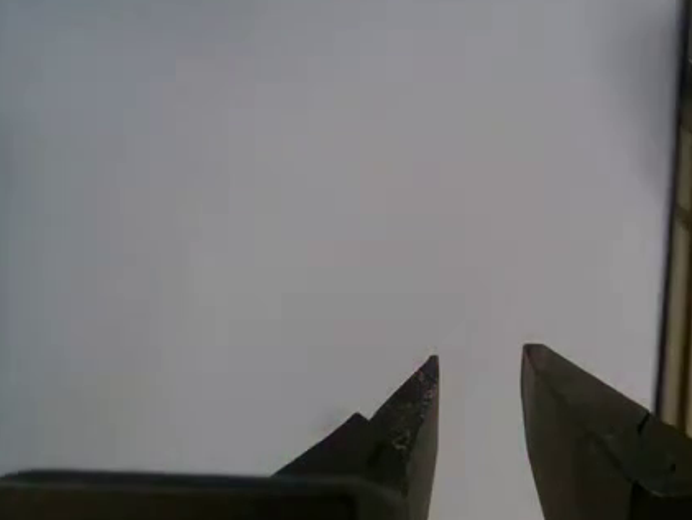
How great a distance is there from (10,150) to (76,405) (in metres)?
0.091

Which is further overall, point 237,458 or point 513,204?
point 513,204

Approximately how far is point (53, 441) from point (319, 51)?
172 mm

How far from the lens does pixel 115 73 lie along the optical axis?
8.17 inches

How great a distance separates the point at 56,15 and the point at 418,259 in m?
0.158

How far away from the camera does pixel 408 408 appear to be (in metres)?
0.074

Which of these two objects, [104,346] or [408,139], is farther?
[408,139]

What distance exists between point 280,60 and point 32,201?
102 millimetres

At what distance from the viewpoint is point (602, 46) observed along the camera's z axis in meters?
0.233

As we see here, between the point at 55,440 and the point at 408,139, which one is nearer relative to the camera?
the point at 55,440

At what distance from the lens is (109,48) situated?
20.8 centimetres

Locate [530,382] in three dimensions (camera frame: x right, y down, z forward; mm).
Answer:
(33, 22, 92)

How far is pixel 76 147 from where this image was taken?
0.203 metres

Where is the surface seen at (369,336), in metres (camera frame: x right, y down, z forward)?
(0.009, 0.030, 0.208)

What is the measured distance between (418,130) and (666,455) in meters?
0.178

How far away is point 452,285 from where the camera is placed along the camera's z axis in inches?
8.44

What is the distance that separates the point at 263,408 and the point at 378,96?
130 millimetres

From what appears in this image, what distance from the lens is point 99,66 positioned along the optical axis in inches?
8.15

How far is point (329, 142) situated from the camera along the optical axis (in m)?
0.214

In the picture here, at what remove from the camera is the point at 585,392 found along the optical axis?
0.254 feet

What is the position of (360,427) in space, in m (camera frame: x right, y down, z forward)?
(0.002, 0.022, 0.069)
